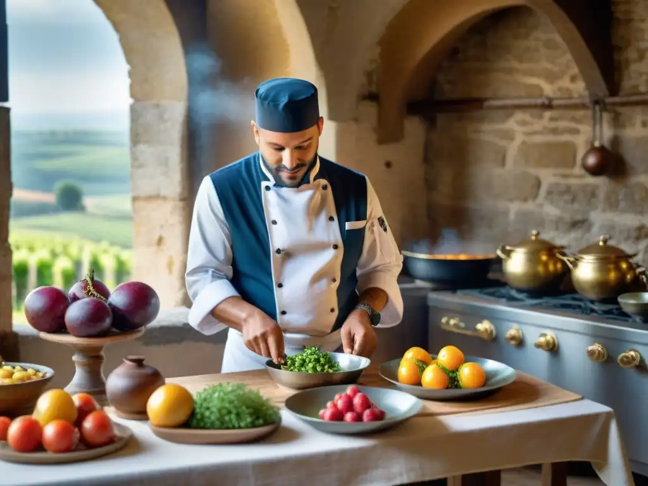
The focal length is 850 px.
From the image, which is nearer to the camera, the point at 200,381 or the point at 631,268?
the point at 200,381

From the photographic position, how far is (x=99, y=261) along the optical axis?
8.23m

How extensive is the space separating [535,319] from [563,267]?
38 cm

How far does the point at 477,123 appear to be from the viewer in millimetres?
4742

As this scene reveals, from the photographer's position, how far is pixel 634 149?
161 inches

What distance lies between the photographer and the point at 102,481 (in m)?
1.75

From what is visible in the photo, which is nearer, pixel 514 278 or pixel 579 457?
pixel 579 457

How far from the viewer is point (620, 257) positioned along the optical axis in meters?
3.69

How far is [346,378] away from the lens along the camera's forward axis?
92.3 inches

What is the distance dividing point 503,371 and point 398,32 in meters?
2.48

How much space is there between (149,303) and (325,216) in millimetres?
692

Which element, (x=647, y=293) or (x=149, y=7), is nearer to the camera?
(x=647, y=293)

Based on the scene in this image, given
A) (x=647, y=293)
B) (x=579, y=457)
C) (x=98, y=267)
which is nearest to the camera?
(x=579, y=457)

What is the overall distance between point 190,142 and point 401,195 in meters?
1.23

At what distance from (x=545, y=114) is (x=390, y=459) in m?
2.91

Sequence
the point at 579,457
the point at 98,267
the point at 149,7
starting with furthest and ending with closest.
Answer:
the point at 98,267 > the point at 149,7 > the point at 579,457

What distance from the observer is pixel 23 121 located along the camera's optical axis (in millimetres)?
8391

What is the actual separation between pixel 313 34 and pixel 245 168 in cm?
169

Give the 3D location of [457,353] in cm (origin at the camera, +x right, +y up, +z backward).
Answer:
(38, -31, -239)

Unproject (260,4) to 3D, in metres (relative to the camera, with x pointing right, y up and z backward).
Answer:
(-0.33, 1.23, -4.38)

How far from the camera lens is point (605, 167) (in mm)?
4074

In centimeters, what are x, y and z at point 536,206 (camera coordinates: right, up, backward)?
(113, 19, -453)

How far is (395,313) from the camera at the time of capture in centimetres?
284
